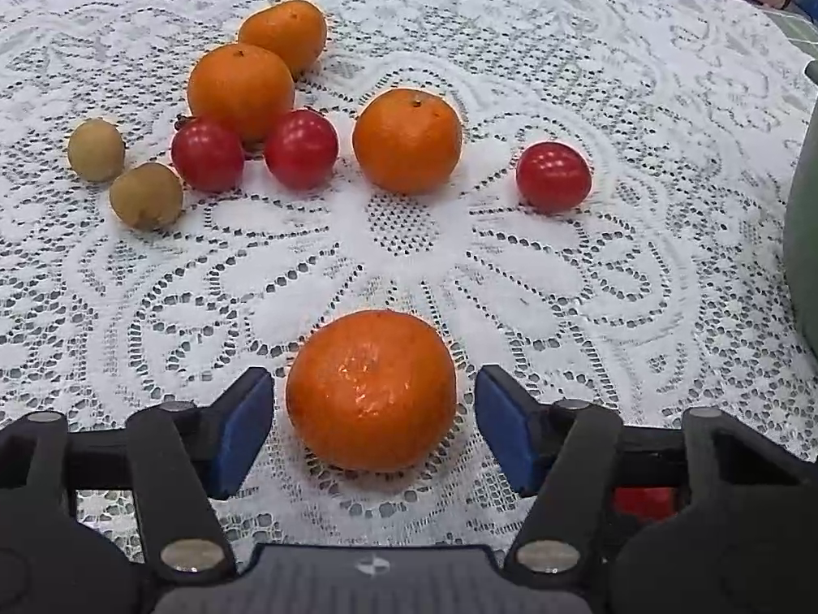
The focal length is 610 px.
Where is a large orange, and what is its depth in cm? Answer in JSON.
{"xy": [371, 383], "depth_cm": 15.4}
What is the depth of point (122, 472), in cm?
9.1
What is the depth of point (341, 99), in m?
0.301
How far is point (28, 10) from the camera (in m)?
0.357
